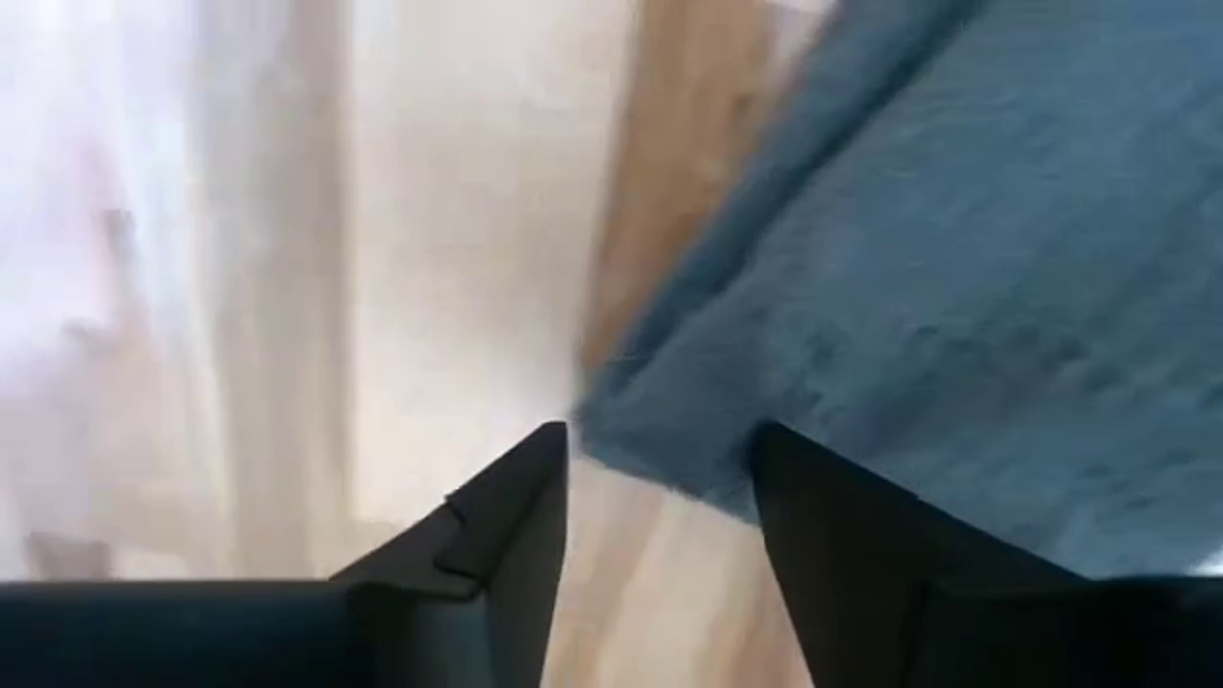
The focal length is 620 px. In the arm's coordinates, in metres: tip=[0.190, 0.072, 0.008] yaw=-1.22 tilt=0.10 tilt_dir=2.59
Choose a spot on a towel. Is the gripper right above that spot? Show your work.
Towel: pixel (633, 421)
Spot straight below the gripper: (668, 416)
Offset right in the picture: about -0.007 m
Offset up in the picture: about -0.002 m
Picture right, in the arm's axes = (cos(yaw), sin(yaw)) = (cos(-1.22), sin(-1.22)) = (0.344, -0.939)
Picture up, in the arm's axes = (-sin(yaw), cos(yaw)) = (0.939, 0.344)
Move = offset right * picture right + offset up * picture up = -0.007 * (0.344, -0.939) + (-0.002) * (0.939, 0.344) = (-0.004, 0.006) m
New position = tip + move = (0.190, 0.072) + (-0.004, 0.006) = (0.186, 0.078) m
Length of the move = sqrt((-0.004)^2 + 0.006^2) = 0.007 m
Lined up (within 0.02 m)? 0.007 < 0.02, so yes
